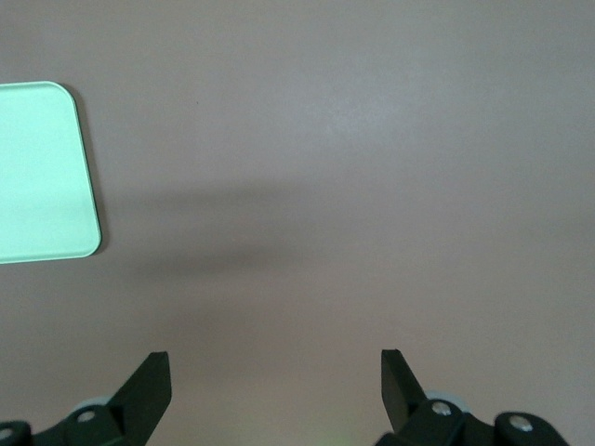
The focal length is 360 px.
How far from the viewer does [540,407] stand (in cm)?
65.6

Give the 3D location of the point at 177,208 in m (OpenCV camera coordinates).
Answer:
(-0.194, -0.025, 0.567)

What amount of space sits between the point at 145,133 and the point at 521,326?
698 mm

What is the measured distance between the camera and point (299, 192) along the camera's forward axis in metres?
0.564

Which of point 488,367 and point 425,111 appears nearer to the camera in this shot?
point 425,111

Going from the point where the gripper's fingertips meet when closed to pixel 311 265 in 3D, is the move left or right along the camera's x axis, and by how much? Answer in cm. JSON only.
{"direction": "right", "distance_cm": 3.0}

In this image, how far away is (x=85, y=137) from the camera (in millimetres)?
541

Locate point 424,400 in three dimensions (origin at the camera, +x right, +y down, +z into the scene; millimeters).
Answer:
(40, 56, 113)

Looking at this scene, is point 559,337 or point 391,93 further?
point 559,337

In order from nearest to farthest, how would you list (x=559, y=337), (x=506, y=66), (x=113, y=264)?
1. (x=506, y=66)
2. (x=113, y=264)
3. (x=559, y=337)

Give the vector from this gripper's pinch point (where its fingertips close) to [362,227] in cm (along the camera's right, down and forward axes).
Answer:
(11.0, -5.5, 41.4)

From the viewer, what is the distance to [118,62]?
51.8 cm

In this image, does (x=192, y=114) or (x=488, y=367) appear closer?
(x=192, y=114)

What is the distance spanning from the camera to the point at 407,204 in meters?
0.570

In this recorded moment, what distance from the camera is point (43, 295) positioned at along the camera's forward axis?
0.595 meters

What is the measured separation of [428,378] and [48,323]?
666 mm

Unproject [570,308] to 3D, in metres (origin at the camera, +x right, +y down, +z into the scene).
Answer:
(0.466, 0.146, 0.614)

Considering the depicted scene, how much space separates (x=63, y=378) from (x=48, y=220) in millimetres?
287

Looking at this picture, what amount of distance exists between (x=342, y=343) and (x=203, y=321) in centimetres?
24.2

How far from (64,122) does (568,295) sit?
858 millimetres

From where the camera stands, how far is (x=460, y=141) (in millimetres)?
550

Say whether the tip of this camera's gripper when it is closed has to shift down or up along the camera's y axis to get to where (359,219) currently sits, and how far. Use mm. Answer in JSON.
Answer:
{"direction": "up", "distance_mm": 67}

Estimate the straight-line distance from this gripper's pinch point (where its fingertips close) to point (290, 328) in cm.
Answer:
46.5

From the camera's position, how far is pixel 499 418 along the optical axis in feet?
0.317

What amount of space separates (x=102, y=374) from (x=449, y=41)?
30.85 inches

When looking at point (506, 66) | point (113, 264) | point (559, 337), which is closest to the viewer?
point (506, 66)

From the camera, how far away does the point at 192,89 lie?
1.733ft
